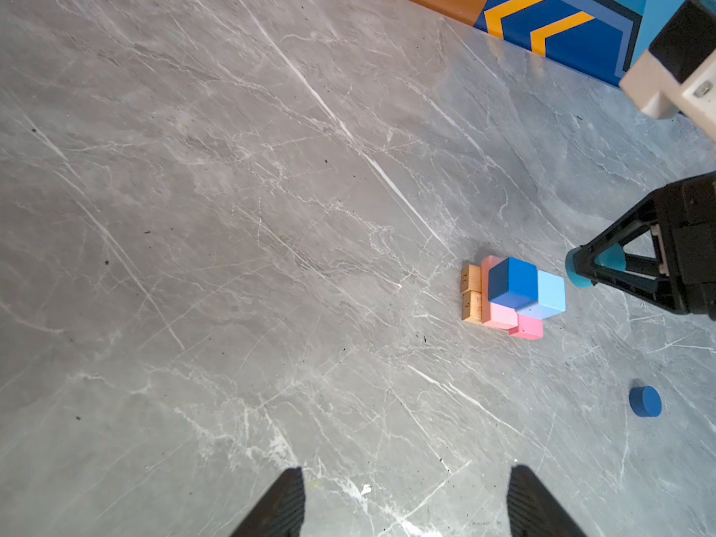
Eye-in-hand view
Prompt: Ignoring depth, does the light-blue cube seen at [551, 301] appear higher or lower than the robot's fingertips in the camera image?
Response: higher

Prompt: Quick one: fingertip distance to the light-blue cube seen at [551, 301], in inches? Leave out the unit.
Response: 9.4

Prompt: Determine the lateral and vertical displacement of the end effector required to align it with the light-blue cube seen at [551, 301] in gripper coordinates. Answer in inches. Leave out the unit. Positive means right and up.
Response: (5.0, -2.1)

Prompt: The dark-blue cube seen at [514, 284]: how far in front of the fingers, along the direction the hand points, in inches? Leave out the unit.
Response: 7.6

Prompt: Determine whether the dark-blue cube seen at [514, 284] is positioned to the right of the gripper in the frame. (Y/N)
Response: Y

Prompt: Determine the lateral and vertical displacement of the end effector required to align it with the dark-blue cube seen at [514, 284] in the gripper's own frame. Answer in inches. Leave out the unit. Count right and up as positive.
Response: (3.6, -1.4)

